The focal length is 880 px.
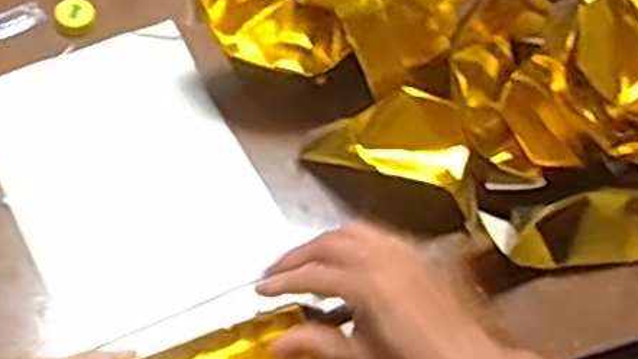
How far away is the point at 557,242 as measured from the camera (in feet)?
2.017

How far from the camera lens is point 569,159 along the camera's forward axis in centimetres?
61.0

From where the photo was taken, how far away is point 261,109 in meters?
0.671

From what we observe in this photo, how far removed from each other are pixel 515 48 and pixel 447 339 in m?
0.240

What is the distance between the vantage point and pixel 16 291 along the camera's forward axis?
0.543 m

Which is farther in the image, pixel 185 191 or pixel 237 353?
pixel 185 191

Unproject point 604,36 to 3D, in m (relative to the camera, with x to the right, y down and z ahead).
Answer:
(0.175, -0.087, 0.614)

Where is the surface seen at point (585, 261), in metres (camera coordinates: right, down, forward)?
(0.171, 0.055, 0.618)

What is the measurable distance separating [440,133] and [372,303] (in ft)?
0.536

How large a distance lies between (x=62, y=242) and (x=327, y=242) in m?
0.177

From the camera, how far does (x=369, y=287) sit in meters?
0.476

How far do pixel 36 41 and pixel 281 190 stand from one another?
212mm

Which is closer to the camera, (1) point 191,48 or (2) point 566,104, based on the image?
(2) point 566,104

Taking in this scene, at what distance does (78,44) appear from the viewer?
63.8 cm

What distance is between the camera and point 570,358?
587 millimetres

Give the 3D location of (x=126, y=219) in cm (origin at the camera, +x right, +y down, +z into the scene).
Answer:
(-12.9, 2.6, 58.5)

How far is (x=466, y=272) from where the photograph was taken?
0.600 metres

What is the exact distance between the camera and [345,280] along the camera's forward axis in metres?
0.481

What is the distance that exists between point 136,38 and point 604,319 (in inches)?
14.58

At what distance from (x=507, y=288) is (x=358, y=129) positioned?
142 mm

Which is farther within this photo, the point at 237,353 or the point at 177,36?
the point at 177,36
